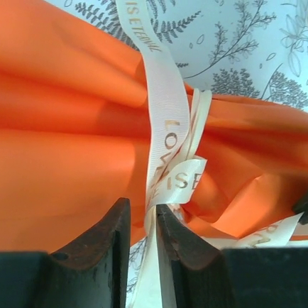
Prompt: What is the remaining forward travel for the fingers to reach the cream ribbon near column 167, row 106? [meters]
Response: 0.045 meters

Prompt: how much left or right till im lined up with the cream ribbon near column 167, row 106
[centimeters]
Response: 1.4 centimeters right

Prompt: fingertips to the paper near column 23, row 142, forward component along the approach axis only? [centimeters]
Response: 2.5 centimeters

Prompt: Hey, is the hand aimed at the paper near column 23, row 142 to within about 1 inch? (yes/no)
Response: no

